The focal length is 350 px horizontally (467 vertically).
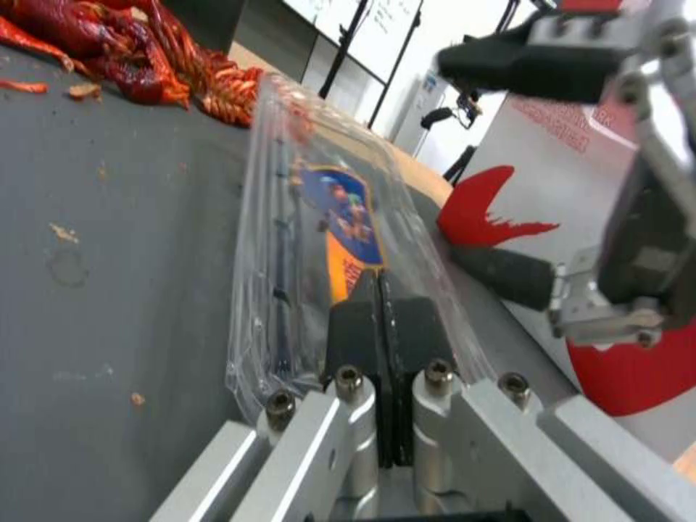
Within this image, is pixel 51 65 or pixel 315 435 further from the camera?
pixel 51 65

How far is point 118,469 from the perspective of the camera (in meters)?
0.085

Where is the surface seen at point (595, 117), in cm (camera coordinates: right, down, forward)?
(22.8, -10.1, 32.0)

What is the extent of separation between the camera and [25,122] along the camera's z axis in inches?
5.90

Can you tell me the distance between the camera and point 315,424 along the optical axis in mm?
80

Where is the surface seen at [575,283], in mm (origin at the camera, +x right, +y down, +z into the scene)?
(116, 8, 177)

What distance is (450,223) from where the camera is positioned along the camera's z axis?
44.4cm

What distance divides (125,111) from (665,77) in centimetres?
24.7

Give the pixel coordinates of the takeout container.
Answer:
[312, 238]

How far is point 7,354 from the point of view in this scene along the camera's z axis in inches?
3.47

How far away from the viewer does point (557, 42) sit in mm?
112

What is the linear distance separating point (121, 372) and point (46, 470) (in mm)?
26

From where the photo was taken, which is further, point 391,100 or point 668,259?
point 391,100

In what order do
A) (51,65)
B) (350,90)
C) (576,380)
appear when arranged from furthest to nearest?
(350,90)
(576,380)
(51,65)

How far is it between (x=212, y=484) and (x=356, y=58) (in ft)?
8.894

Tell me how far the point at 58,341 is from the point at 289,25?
2.620 metres

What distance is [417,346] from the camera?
0.108 metres

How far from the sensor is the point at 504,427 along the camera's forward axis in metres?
0.074
